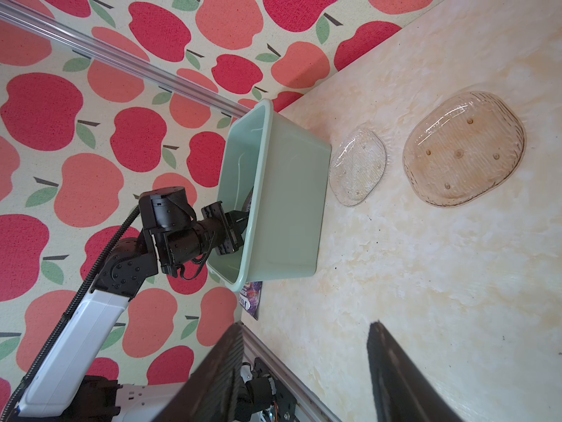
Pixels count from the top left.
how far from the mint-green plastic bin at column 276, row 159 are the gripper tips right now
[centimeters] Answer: I estimate 39.7 cm.
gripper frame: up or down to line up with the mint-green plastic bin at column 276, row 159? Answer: The gripper should go down.
